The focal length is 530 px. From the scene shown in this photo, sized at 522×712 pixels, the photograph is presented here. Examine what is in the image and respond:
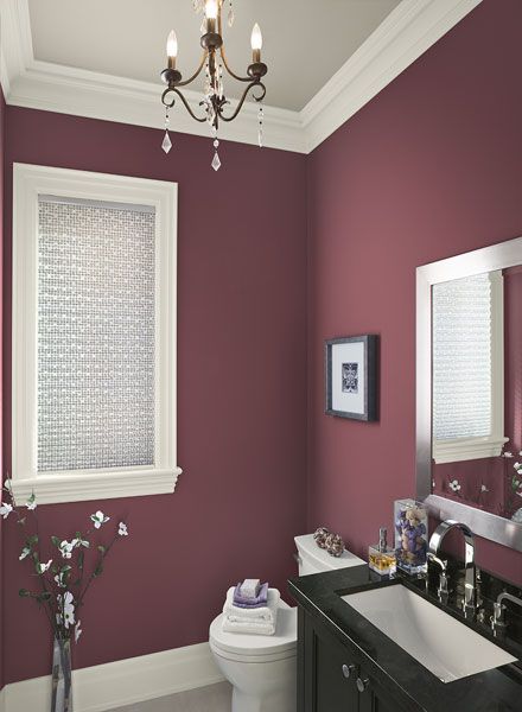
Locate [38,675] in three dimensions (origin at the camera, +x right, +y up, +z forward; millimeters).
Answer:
(-1021, -1468, 2414)

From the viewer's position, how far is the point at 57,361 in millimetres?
2490

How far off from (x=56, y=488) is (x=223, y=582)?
100 centimetres

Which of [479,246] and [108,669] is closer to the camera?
[479,246]

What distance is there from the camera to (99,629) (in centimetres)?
251

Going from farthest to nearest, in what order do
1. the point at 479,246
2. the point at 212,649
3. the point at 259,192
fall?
the point at 259,192 > the point at 212,649 > the point at 479,246

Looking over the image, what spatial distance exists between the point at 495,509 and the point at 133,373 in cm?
173

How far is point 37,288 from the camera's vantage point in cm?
241

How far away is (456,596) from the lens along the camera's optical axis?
67.9 inches

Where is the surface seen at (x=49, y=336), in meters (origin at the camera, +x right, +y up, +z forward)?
(-1.00, 0.09, 2.48)

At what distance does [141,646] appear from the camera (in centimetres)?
259

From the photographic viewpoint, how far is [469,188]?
1.80 meters

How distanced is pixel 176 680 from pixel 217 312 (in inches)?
73.4

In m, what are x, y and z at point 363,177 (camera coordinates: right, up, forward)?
(0.47, 0.82, 2.43)

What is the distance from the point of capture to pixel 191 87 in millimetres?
2541

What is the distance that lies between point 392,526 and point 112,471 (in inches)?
52.7

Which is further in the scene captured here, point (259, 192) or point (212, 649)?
point (259, 192)

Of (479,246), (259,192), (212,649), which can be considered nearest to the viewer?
(479,246)

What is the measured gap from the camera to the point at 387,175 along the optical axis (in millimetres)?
2254

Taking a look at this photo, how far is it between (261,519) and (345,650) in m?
1.34

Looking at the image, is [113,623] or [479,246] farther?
[113,623]

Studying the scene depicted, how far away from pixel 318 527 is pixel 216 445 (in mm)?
714

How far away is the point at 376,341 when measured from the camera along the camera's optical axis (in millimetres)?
2338
